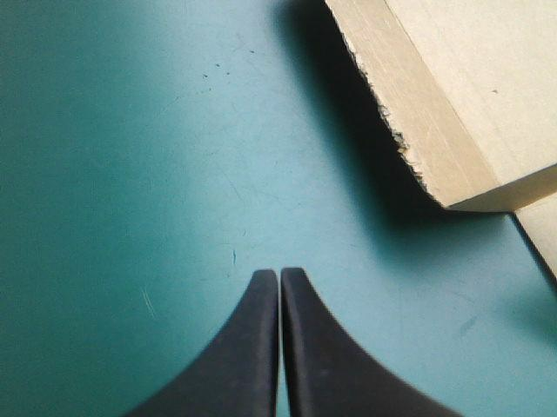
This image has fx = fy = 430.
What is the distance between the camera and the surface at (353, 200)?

About 285 millimetres

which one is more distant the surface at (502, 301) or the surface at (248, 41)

The surface at (248, 41)

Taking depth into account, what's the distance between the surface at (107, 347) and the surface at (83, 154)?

About 123 millimetres

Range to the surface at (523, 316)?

About 262 millimetres

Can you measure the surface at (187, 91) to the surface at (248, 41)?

About 67 millimetres

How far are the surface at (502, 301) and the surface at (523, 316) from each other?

About 14 millimetres

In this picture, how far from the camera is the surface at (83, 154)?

About 282 millimetres

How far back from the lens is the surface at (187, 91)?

About 311 millimetres

